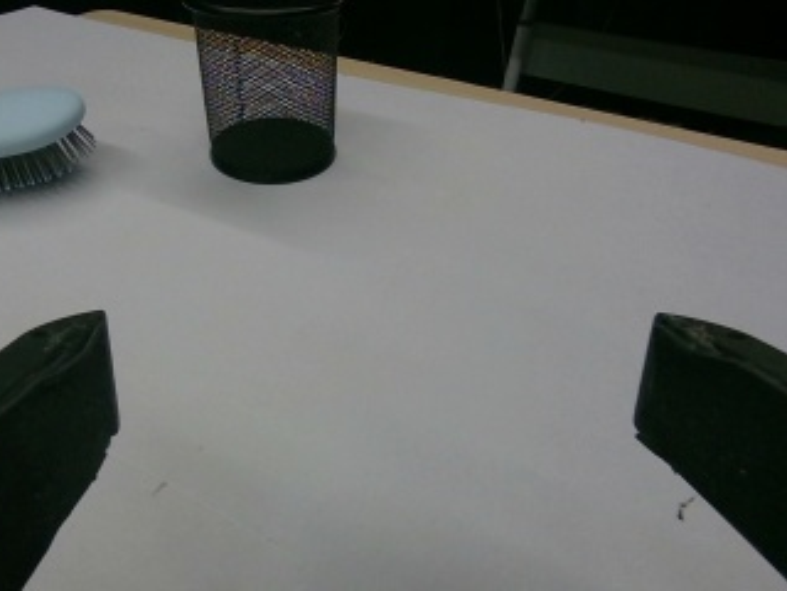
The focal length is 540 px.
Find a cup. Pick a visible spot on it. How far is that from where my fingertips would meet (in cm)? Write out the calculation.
Where the fingertips would meet: pixel (368, 325), depth ≈ 11.2 cm
Cup: pixel (266, 43), depth ≈ 27.5 cm
Forward = object depth - fingertip depth = 27.5 - 11.2 = 16.3 cm
Right of the fingertips ≈ -3.9 cm
Down from the fingertips ≈ -13.6 cm
Distance = sqrt(forward^2 + right^2 + down^2) = sqrt(16.3^2 + (-3.9)^2 + (-13.6)^2) = 21.6 cm
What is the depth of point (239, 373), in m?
0.22
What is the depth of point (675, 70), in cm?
143.1
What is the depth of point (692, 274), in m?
0.27
